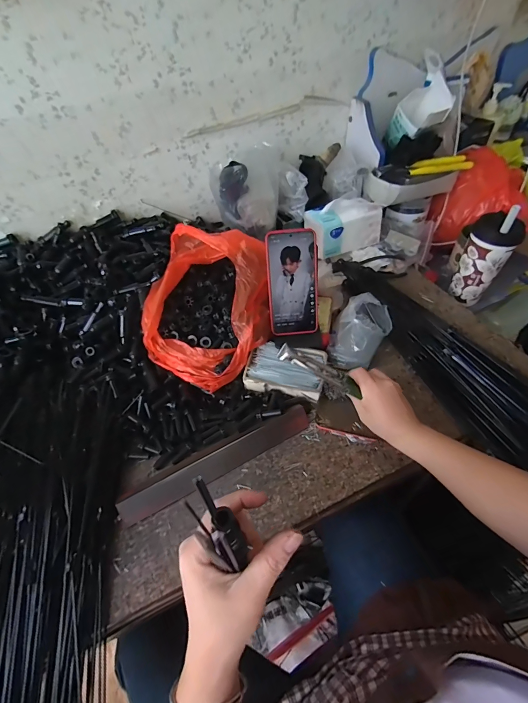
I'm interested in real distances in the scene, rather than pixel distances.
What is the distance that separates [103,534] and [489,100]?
1223 millimetres

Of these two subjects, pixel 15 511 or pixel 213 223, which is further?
pixel 213 223

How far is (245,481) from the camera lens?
18.71 inches

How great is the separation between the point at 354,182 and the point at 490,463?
67.4 cm

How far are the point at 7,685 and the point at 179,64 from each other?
87.4cm

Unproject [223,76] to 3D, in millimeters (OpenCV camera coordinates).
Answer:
(-75, -508, 626)

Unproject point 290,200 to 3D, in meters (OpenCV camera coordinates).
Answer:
(0.057, -0.331, 0.743)

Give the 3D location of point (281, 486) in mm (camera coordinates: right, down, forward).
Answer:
(24, 187, 469)

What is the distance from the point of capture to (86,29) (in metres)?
0.511

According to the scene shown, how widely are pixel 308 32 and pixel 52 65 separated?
0.452 m

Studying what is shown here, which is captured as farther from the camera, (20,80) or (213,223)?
(213,223)

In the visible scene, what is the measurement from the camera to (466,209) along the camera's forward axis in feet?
2.475

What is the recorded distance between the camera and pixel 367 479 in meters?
0.469

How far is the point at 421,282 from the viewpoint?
2.422 feet

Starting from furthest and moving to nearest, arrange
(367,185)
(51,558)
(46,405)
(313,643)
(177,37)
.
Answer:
1. (313,643)
2. (367,185)
3. (177,37)
4. (46,405)
5. (51,558)

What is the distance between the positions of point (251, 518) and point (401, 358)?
0.364 metres

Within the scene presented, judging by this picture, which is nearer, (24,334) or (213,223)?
(24,334)

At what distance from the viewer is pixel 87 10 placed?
1.636ft

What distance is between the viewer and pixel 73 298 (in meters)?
0.615

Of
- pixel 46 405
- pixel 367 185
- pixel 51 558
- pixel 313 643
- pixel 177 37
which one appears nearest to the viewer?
pixel 51 558

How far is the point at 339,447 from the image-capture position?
0.501 metres

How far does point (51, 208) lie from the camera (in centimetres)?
66.5

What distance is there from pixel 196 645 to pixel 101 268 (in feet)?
1.881
